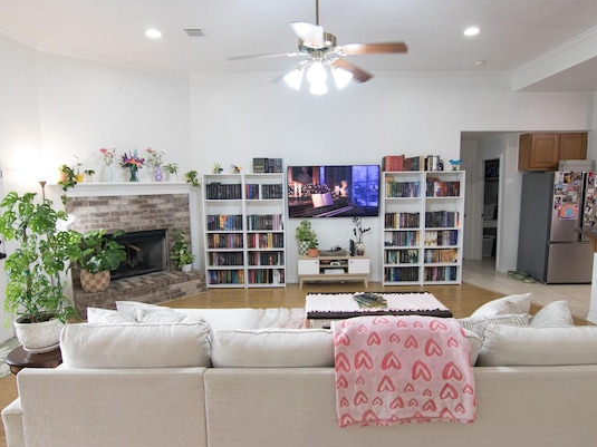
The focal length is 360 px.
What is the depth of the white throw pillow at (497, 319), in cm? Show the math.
Opposite edges: (460, 324), (530, 318)
Actual span ~ 37.4 cm
Apparent span = sqrt((530 - 460)**2 + (324 - 318)**2) = 70 px
Distance = focal length * actual span / apparent span = 360 * 37.4 / 70 = 192.3 cm
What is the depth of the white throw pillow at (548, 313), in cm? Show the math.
Opposite edges: (530, 322), (573, 321)
Actual span ~ 23.6 cm
Apparent span = sqrt((573 - 530)**2 + (322 - 321)**2) = 43 px
Distance = focal length * actual span / apparent span = 360 * 23.6 / 43 = 197.6 cm
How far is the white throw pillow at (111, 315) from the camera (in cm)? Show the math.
Opposite edges: (87, 320), (135, 321)
Actual span ~ 27.7 cm
Apparent span = sqrt((135 - 87)**2 + (321 - 320)**2) = 48 px
Distance = focal length * actual span / apparent span = 360 * 27.7 / 48 = 207.8 cm
